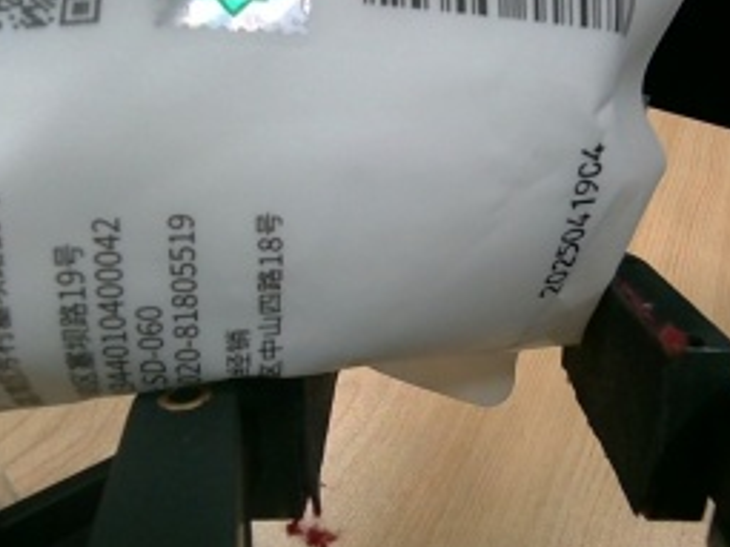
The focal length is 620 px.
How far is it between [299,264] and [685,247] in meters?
0.25

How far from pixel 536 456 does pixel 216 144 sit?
158 millimetres

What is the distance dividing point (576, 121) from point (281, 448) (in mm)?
49

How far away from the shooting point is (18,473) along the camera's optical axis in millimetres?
174

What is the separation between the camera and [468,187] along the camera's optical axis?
63 millimetres

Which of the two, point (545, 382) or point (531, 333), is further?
point (545, 382)

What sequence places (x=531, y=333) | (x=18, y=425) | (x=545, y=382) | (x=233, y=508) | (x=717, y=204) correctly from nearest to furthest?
(x=233, y=508) < (x=531, y=333) < (x=18, y=425) < (x=545, y=382) < (x=717, y=204)

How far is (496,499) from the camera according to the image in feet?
0.57

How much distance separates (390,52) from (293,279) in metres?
0.02

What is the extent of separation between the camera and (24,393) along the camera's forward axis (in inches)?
2.69

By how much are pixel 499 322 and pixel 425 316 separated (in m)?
0.01

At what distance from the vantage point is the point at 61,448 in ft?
0.59

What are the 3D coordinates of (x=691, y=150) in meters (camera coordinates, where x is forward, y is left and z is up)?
(0.335, -0.182, 0.068)

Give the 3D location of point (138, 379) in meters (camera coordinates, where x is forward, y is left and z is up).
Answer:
(0.067, 0.024, -0.011)

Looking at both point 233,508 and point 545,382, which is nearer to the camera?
point 233,508

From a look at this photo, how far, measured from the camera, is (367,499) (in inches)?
6.81

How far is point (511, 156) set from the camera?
63 mm

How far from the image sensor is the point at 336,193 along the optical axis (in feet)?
0.20

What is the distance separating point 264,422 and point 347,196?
0.03 meters

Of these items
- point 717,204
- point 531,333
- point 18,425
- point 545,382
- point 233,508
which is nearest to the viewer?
point 233,508

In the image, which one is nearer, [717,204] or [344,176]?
[344,176]

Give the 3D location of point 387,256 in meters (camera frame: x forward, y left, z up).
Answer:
(0.064, -0.002, 0.002)

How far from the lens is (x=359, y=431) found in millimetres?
189
